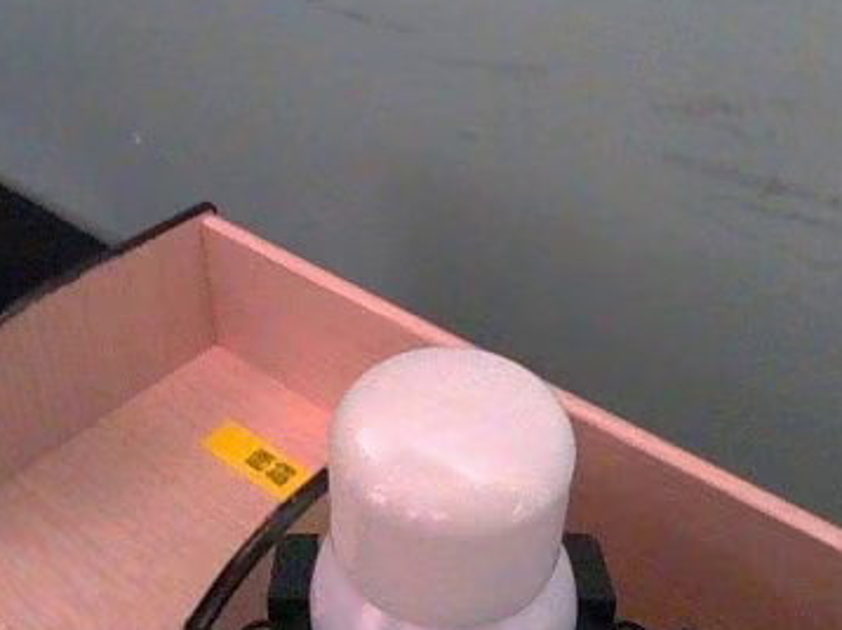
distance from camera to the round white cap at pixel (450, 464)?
11.7 centimetres
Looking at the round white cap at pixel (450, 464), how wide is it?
3.1 centimetres
